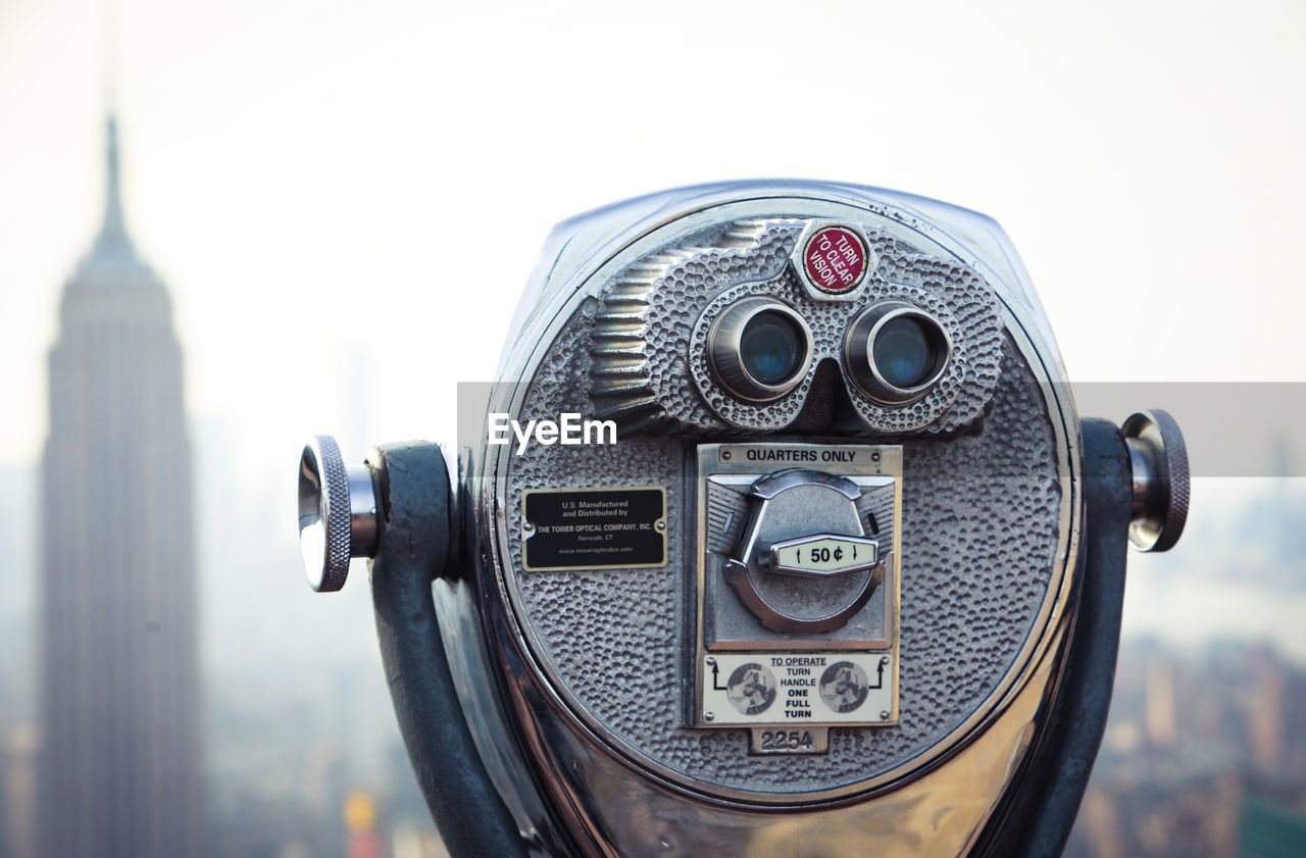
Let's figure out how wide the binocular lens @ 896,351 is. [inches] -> 2.0 inches
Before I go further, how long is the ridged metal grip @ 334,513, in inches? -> 2.9 inches
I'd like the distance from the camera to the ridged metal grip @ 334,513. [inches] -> 36.3 inches
